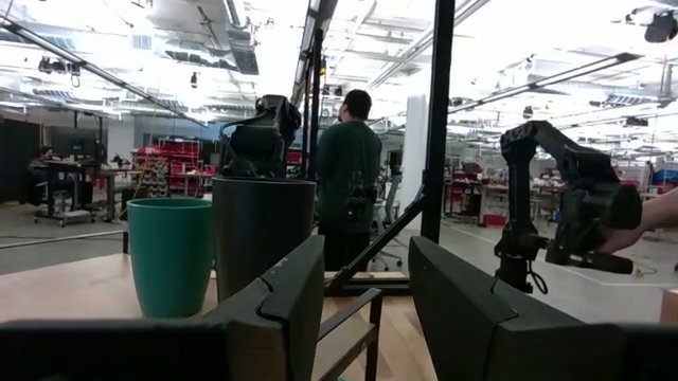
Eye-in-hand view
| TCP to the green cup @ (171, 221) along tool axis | 6.6 inches |
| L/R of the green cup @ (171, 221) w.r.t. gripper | Left |
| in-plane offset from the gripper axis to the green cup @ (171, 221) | 6.1 inches left, 2.6 inches down |
